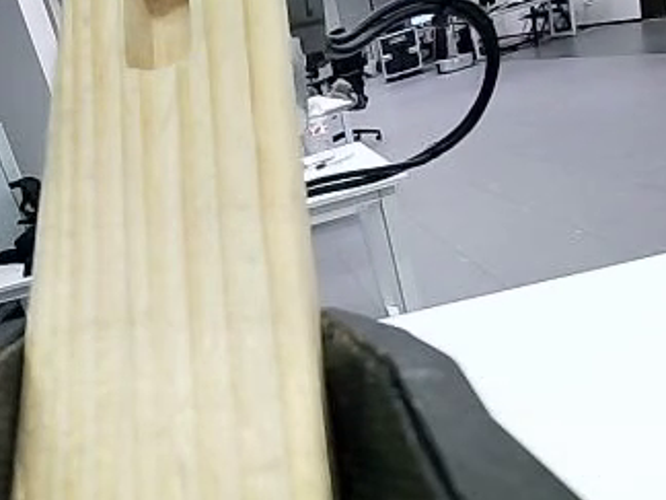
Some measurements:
> What's the straight distance from the board at (177, 233) over to pixel (112, 130)? Measure in centimetres.
Around 2.2 centimetres.
> Find the difference in distance from the camera, pixel (270, 11) versus pixel (153, 305). Measure in centimetres.
Around 2.0 centimetres.
> Range to the board at (177, 233)? Measure in centimetres.
Around 8.5 centimetres.
> Between pixel (112, 130) and pixel (181, 412), which is further from where the shot was taken?
Pixel (112, 130).
> How far does the camera sit from pixel (294, 498)? Measure in centimetres.
Around 6.8 centimetres.
> How much is the distance from pixel (181, 412) to pixel (85, 130)? Measure in centimetres.
Around 4.9 centimetres.
> In this photo, does pixel (299, 480) lie less than 4 centimetres from the point the shot was taken from? True or false?
False.
> I'd like the distance from the camera to pixel (85, 130). Measure in centimetres.
Around 9.3 centimetres.
